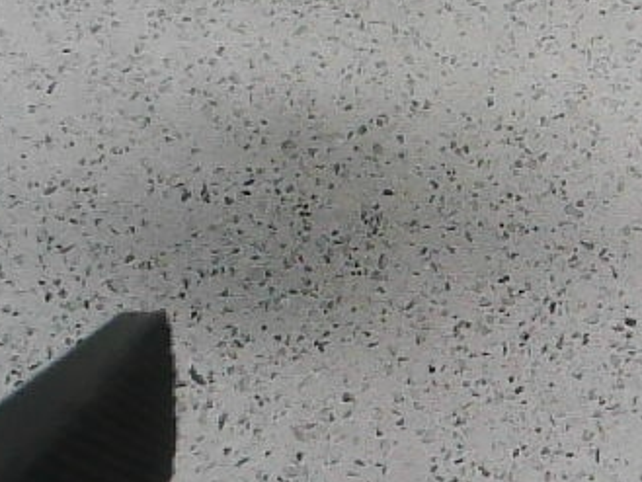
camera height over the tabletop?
It's 10.4 in up.
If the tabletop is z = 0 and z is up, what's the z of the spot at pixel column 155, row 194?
It's 0.0 in up.
